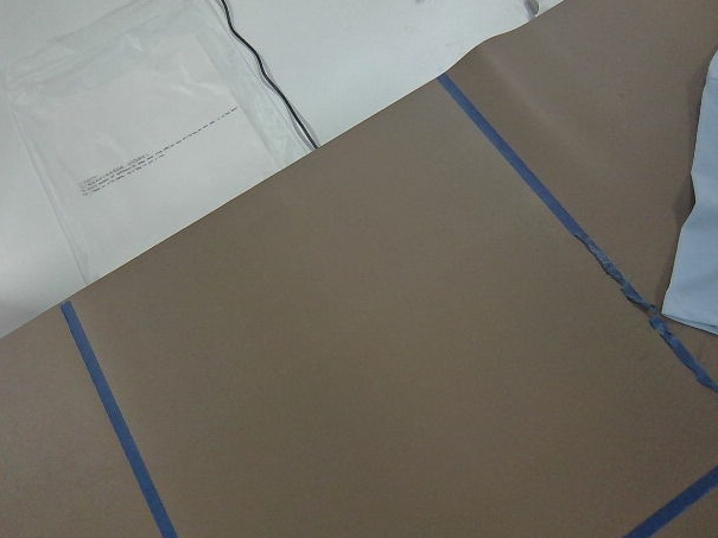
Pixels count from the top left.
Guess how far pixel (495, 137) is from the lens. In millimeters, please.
502 millimeters.
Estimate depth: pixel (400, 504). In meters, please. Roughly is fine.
0.41 meters.
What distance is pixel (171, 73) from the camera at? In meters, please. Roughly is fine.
0.68 meters.
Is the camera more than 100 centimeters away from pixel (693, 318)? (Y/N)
N.
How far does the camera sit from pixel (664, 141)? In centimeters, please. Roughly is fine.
49 centimeters.
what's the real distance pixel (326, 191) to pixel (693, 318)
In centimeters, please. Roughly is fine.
32 centimeters.
